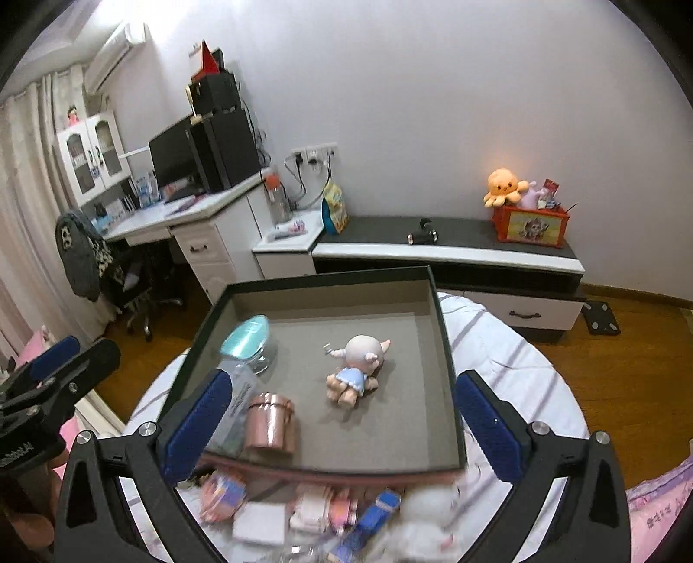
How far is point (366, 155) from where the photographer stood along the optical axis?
3.676 ft

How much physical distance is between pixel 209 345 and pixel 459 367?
29.8 cm

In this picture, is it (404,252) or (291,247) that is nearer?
(404,252)

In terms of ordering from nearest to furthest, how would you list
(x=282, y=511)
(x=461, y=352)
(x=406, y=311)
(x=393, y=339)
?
(x=282, y=511), (x=461, y=352), (x=393, y=339), (x=406, y=311)

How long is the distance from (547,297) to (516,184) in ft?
1.552

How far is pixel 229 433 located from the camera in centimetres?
20.6

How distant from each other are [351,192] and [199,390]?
4.307 feet

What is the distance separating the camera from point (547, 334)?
96.2 cm

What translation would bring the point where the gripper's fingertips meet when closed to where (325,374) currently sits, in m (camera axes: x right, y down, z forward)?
(-0.019, 0.048, 0.156)

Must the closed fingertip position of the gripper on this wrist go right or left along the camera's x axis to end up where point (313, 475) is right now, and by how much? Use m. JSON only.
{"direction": "left", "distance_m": 0.021}

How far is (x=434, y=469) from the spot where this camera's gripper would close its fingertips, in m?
0.102

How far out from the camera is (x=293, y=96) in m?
0.999

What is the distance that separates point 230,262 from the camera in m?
1.081

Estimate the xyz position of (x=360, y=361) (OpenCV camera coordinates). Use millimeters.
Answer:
(18, 62, 252)

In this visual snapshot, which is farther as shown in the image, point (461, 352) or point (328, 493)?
point (461, 352)

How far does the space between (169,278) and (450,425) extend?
1.898m

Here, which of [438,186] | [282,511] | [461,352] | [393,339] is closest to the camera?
[282,511]

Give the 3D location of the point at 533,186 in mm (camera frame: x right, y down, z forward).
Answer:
(797, -456, 825)

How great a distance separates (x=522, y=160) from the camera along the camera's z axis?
0.875 metres

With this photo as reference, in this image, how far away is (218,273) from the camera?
1.144m

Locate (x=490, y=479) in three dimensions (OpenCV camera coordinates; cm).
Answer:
(12.8, 15.6, 16.3)

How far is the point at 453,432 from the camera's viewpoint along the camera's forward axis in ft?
0.598

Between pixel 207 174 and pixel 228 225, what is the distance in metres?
0.293

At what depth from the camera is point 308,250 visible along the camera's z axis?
3.651 feet

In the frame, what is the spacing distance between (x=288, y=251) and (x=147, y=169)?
1.584 meters

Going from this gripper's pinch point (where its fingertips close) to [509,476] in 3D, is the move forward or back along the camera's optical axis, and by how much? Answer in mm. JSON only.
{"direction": "back", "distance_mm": 73}

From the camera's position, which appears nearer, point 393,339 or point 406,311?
point 393,339
